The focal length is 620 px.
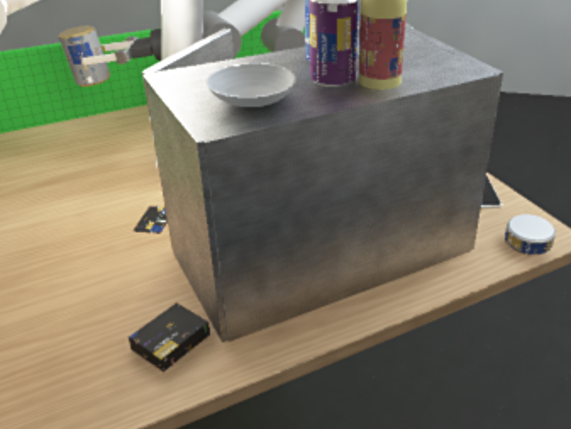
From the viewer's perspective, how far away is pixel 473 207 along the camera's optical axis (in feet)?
3.387

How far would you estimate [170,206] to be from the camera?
102.1 centimetres

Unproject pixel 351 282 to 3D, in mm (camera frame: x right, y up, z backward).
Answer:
(107, -108, -991)

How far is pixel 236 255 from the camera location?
0.859 m

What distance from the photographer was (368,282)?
1.010m

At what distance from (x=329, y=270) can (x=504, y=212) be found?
436mm

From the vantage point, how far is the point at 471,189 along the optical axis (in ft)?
3.301

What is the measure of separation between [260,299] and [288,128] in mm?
271

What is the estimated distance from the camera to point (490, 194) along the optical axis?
4.028 ft

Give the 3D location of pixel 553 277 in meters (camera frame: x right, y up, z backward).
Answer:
(1.017, -0.238, -2.289)

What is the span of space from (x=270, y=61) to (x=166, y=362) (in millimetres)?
470

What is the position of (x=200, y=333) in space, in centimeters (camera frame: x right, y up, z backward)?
(-12.2, -17.4, -93.1)

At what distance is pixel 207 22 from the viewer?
129.1cm

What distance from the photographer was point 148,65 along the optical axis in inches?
62.83

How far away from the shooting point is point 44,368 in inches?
35.97
